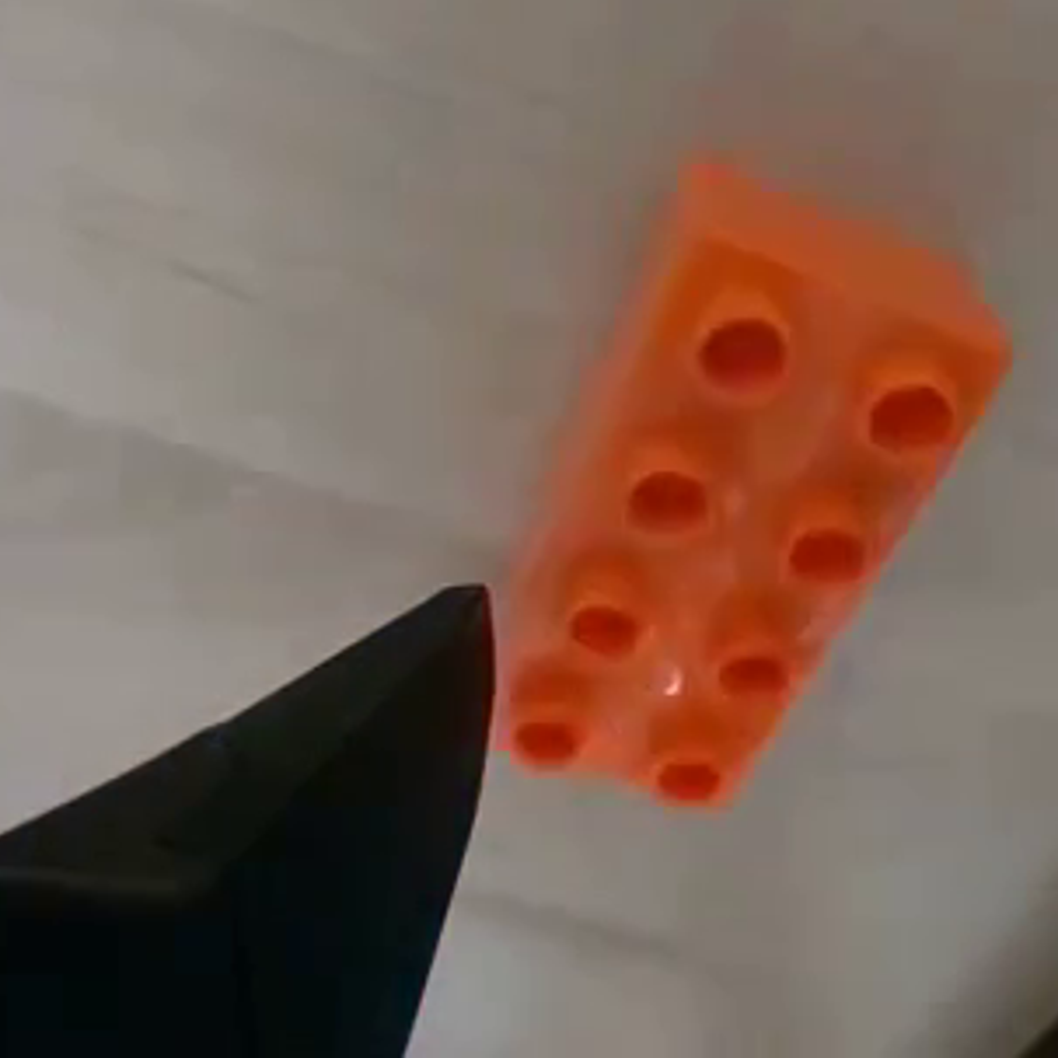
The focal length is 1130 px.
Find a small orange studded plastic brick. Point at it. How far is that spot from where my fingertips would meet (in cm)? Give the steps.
Where the fingertips would meet: pixel (793, 629), depth ≈ 10.9 cm
Small orange studded plastic brick: pixel (797, 378), depth ≈ 10.6 cm
Forward = object depth - fingertip depth = 10.6 - 10.9 = -0.3 cm
Right of the fingertips ≈ 0.0 cm
Down from the fingertips ≈ -2.4 cm
Distance = √(forward² + right² + down²) = √((-0.3)² + 0.0² + (-2.4)²) = 2.4 cm
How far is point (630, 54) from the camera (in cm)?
11.0
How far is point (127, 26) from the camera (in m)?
0.109
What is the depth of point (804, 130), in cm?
11.4
